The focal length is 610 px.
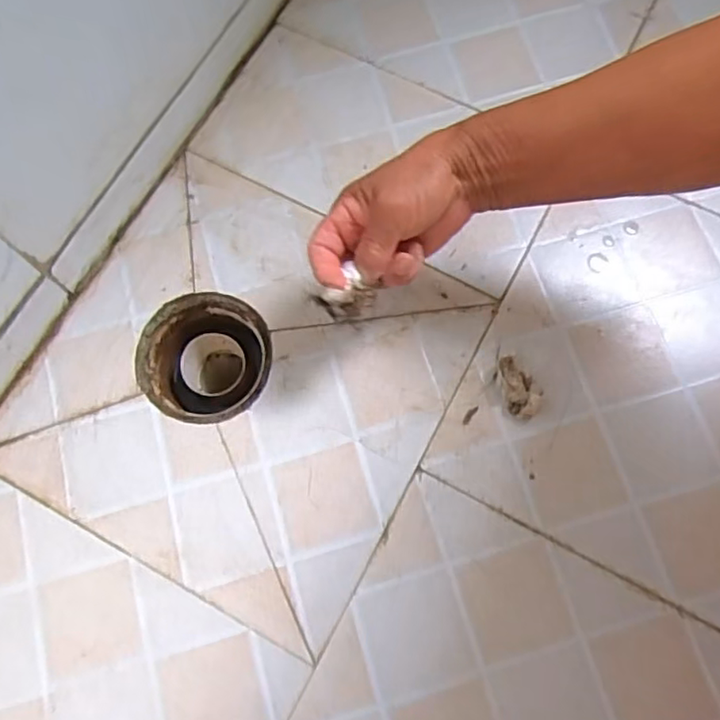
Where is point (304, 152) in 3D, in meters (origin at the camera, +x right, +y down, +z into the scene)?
(-0.050, -0.184, 0.536)

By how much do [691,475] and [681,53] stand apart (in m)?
0.28

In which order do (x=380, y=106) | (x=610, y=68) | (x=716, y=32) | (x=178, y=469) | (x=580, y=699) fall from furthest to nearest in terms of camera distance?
(x=380, y=106) > (x=178, y=469) > (x=580, y=699) > (x=610, y=68) > (x=716, y=32)

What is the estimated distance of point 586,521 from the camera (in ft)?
1.42

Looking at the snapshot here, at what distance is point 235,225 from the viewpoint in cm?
51.3

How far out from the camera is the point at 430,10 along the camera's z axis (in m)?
0.57

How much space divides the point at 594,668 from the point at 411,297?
293mm

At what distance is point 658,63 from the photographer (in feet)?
1.05

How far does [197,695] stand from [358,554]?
14.1cm

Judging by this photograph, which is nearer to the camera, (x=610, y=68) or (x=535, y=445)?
(x=610, y=68)

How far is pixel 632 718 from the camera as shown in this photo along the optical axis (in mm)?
394

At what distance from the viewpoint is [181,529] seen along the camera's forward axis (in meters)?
0.44

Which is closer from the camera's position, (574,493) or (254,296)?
(574,493)

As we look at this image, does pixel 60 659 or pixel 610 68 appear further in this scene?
pixel 60 659

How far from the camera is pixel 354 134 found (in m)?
0.54

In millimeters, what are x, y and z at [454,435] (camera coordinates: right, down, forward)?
(71, 57, 455)

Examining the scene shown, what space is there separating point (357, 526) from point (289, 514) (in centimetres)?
5.0

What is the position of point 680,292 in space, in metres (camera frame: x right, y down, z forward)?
(0.259, -0.055, 0.489)

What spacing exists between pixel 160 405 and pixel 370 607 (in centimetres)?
21.9

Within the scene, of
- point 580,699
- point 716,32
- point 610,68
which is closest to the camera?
point 716,32

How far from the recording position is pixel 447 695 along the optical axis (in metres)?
0.40

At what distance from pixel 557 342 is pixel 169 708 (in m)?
0.38

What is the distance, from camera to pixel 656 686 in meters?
0.40
